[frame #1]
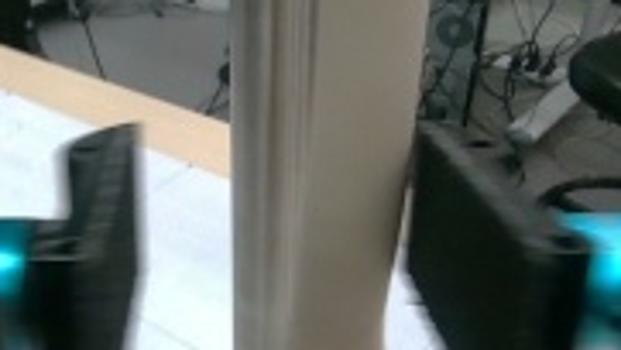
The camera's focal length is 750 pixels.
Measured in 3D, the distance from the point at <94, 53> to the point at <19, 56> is 1.75 m.
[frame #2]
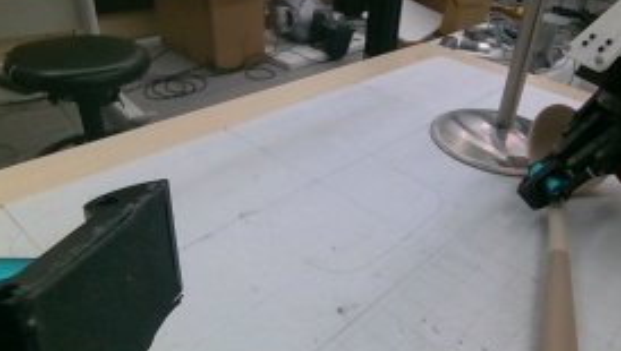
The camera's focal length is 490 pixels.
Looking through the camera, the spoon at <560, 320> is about 0.28 m away.
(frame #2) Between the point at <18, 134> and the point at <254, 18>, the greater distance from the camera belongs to the point at <254, 18>.
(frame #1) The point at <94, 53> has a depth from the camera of 2.35 m.
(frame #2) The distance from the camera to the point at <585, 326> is 0.30 m.
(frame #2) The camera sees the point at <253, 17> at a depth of 2.30 m.
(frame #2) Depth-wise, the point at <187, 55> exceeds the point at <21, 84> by 1.27 m.
